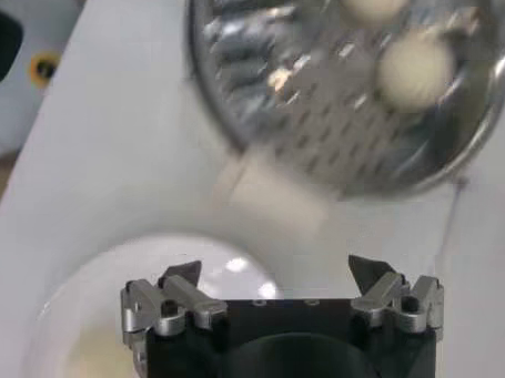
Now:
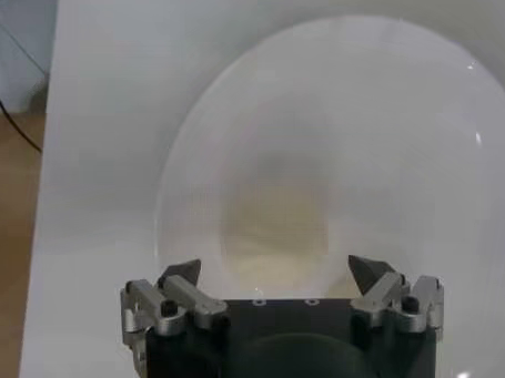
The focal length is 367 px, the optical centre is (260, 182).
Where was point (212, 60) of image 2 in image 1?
[93, 242]
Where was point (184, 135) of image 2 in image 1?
[58, 293]
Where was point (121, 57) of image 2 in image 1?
[34, 232]
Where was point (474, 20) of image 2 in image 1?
[275, 238]
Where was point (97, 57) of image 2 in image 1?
[18, 230]
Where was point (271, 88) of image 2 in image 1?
[123, 270]
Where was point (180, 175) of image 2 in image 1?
[50, 316]
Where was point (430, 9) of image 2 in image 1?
[246, 228]
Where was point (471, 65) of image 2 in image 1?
[257, 273]
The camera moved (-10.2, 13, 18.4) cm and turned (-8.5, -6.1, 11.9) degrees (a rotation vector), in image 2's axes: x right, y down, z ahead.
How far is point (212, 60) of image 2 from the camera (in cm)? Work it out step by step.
Match in image 1: (93, 242)
Lens distortion: small
Without the rotation = (93, 242) rotated by (8.5, 6.1, -11.9) degrees = (150, 213)
Shift in y = 213 - 60 = 153 px
Pixels from centre = 213 - 182 = 31 px
Depth = (focal length × move down - pixels from centre × move ahead) / shift = (367 × 13 - 31 × 18.4) / 153 = (4771 - 570.4) / 153 = 4200.6 / 153 = 27.5 cm
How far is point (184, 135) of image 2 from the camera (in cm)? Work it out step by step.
Match in image 1: (58, 293)
Lens distortion: small
Without the rotation = (58, 293) rotated by (8.5, 6.1, -11.9) degrees = (132, 264)
Shift in y = 264 - 135 = 129 px
Pixels from centre = 264 - 182 = 82 px
Depth = (focal length × move down - pixels from centre × move ahead) / shift = (367 × 13 - 82 × 18.4) / 129 = (4771 - 1508.8) / 129 = 3262.2 / 129 = 25.3 cm
